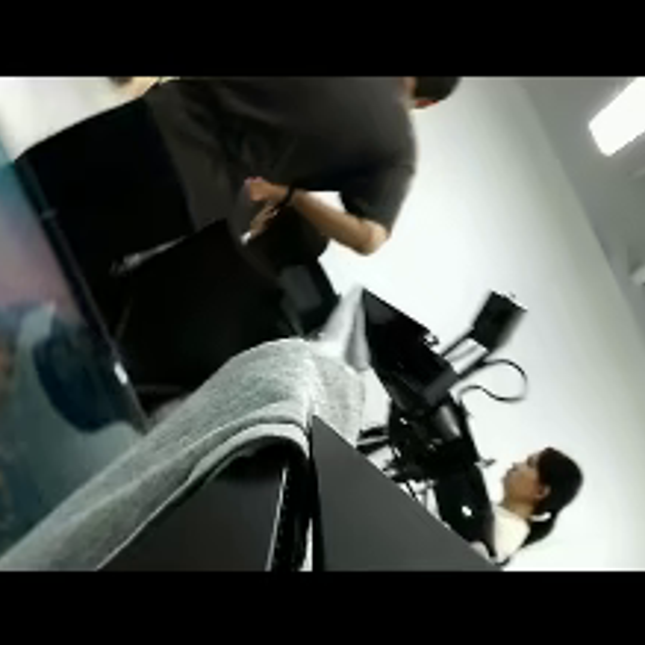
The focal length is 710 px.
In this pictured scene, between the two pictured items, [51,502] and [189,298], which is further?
[189,298]

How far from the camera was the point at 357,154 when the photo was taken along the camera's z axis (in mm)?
1543

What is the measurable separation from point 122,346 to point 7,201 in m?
0.790

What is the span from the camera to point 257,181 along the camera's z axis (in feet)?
5.157

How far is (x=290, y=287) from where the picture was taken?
1794 mm

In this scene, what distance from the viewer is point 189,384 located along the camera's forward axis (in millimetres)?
1808

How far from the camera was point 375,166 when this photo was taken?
1.576 meters

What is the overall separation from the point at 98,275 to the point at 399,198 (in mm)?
747

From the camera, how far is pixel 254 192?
159.6 cm

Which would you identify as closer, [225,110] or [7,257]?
[7,257]

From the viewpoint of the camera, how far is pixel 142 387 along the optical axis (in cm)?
180.6

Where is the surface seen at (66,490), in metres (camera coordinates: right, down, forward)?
(-0.306, 0.201, 0.830)

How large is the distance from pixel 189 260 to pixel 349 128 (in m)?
0.513

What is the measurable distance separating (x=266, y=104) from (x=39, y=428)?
899 millimetres

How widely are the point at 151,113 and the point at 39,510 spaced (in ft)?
3.167

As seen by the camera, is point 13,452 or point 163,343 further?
point 163,343

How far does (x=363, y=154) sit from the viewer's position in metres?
1.545

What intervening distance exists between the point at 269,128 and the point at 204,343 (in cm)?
56.0

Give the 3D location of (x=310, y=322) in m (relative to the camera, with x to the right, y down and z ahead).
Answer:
(-0.031, 0.000, 1.836)

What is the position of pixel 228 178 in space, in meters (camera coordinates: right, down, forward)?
(-0.206, -0.316, 1.547)

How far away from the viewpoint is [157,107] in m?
1.467
